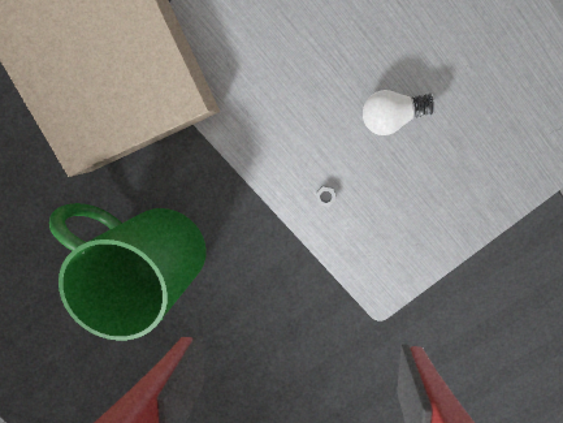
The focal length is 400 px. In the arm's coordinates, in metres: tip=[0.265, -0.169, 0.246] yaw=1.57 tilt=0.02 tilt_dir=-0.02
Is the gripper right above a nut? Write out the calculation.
Nut: at (325, 202)
Where the gripper would land: (317, 207)
Offset right in the image ≈ 0.007 m
Offset up in the image ≈ 0.005 m
Image right, in the arm's axes = (cos(yaw), sin(yaw)) = (cos(1.57), sin(1.57)) = (0.001, 1.000)
Image up, in the arm's axes = (-sin(yaw), cos(yaw)) = (-1.000, 0.001)
Move = offset right · image right + offset up · image up = 0.007 · (0.001, 1.000) + 0.005 · (-1.000, 0.001) = (-0.005, 0.007) m
Goal = tip + move = (0.265, -0.169) + (-0.005, 0.007) = (0.260, -0.162) m
Length of the move = √((-0.005)² + 0.007²) = 0.009 m
Lined up (within 0.02 m)? 0.009 < 0.02, so yes
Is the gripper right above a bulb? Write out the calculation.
Bulb: at (394, 111)
Where the gripper would land: (317, 207)
Offset right in the image ≈ 0.056 m
Offset up in the image ≈ 0.081 m
Image right, in the arm's axes = (cos(yaw), sin(yaw)) = (cos(1.57), sin(1.57)) = (0.001, 1.000)
Image up, in the arm's axes = (-sin(yaw), cos(yaw)) = (-1.000, 0.001)
Move = offset right · image right + offset up · image up = 0.056 · (0.001, 1.000) + 0.081 · (-1.000, 0.001) = (-0.081, 0.056) m
Goal = tip + move = (0.265, -0.169) + (-0.081, 0.056) = (0.184, -0.113) m
Length of the move = √((-0.081)² + 0.056²) = 0.098 m
Lined up (within 0.02 m)? 0.098 ≥ 0.02, so no
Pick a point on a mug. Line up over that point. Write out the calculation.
Mug: at (121, 276)
Where the gripper would land: (317, 207)
Offset right in the image ≈ -0.168 m
Offset up in the image ≈ -0.062 m
Image right, in the arm's axes = (cos(yaw), sin(yaw)) = (cos(1.57), sin(1.57)) = (0.001, 1.000)
Image up, in the arm's axes = (-sin(yaw), cos(yaw)) = (-1.000, 0.001)
Move = offset right · image right + offset up · image up = -0.168 · (0.001, 1.000) + (-0.062) · (-1.000, 0.001) = (0.062, -0.168) m
Goal = tip + move = (0.265, -0.169) + (0.062, -0.168) = (0.327, -0.337) m
Length of the move = √(0.062² + (-0.168)²) = 0.179 m
Lined up already (within 0.02 m)? 0.179 ≥ 0.02, so no
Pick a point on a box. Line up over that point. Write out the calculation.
Box: at (77, 29)
Where the gripper would land: (317, 207)
Offset right in the image ≈ -0.175 m
Offset up in the image ≈ 0.132 m
Image right, in the arm's axes = (cos(yaw), sin(yaw)) = (cos(1.57), sin(1.57)) = (0.001, 1.000)
Image up, in the arm's axes = (-sin(yaw), cos(yaw)) = (-1.000, 0.001)
Move = offset right · image right + offset up · image up = -0.175 · (0.001, 1.000) + 0.132 · (-1.000, 0.001) = (-0.132, -0.175) m
Goal = tip + move = (0.265, -0.169) + (-0.132, -0.175) = (0.133, -0.344) m
Length of the move = √((-0.132)² + (-0.175)²) = 0.219 m
Lined up already (within 0.02 m)? 0.219 ≥ 0.02, so no
